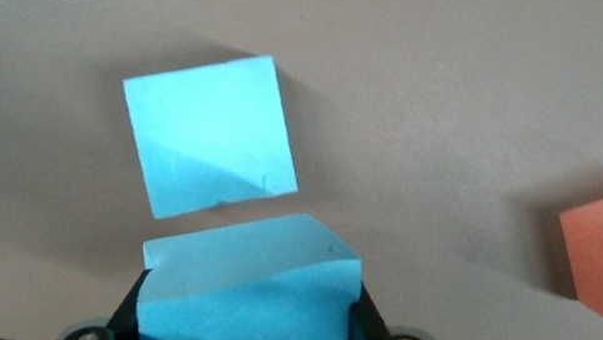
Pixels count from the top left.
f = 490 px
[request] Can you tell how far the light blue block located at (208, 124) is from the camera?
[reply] 20.0cm, roughly.
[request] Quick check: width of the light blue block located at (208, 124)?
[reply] Approximately 6.1cm.
